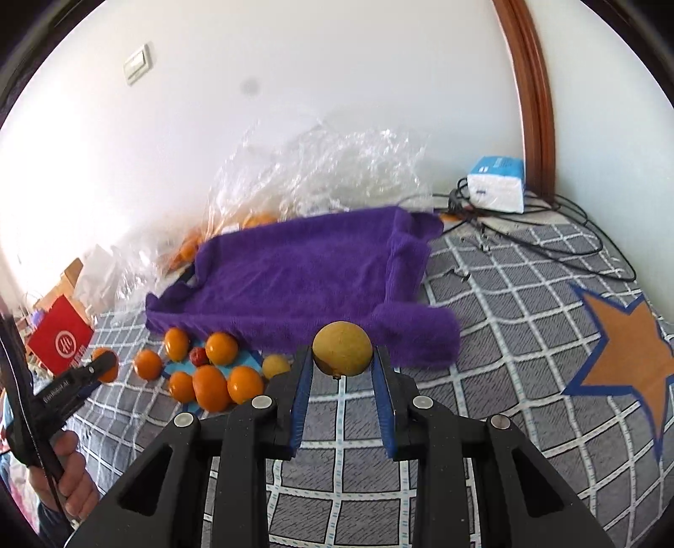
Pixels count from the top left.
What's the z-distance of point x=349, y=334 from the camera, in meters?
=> 0.116 m
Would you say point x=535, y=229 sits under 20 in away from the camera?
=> Yes
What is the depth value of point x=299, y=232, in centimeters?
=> 38.4 cm
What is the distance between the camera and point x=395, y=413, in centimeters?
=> 7.1 cm
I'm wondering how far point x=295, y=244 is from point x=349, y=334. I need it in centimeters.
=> 29.4 cm
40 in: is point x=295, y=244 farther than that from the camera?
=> No
